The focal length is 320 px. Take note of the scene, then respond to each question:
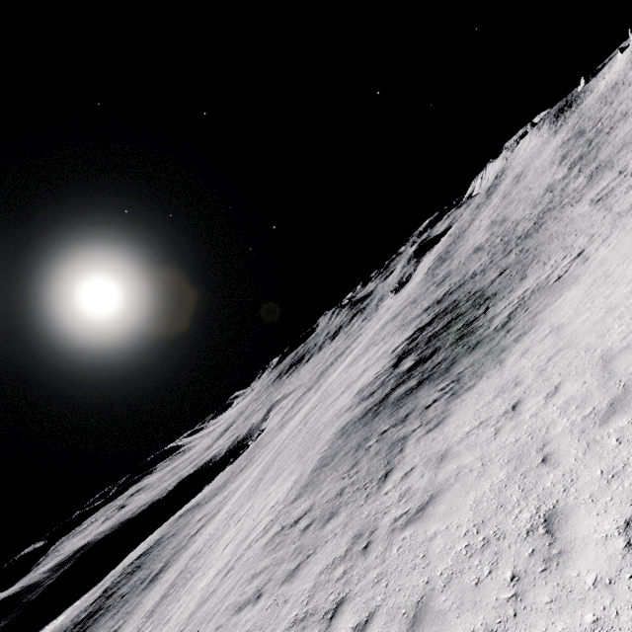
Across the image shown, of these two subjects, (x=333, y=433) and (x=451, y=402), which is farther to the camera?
(x=333, y=433)

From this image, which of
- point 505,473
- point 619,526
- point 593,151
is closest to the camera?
point 619,526

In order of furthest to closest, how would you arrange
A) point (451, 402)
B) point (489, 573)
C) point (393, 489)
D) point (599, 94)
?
point (599, 94), point (451, 402), point (393, 489), point (489, 573)

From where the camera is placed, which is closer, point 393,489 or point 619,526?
point 619,526

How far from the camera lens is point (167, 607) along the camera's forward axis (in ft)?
71.7

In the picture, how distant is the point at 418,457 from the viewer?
905cm

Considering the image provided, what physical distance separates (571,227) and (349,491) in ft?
82.1

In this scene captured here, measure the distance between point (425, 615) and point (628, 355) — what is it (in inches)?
222

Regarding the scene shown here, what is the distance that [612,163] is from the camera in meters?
30.3

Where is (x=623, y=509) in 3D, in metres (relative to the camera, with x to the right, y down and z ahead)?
(3.37, 2.11, 3.46)

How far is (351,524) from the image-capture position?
8.27m

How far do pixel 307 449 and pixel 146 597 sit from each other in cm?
3235

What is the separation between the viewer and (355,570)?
6418 millimetres

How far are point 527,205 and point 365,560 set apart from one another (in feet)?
178

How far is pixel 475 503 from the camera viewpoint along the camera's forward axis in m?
5.54

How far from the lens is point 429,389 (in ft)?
46.9

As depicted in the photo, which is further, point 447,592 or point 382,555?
point 382,555

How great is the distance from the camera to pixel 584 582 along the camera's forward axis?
3.15 meters

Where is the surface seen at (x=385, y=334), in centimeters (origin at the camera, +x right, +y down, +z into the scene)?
(943, 248, 4281)

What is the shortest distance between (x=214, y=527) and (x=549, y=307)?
34.6 metres

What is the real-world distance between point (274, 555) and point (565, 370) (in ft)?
32.8

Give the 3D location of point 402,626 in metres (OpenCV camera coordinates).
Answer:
(1.18, 4.24, 4.31)

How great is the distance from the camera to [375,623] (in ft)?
15.5
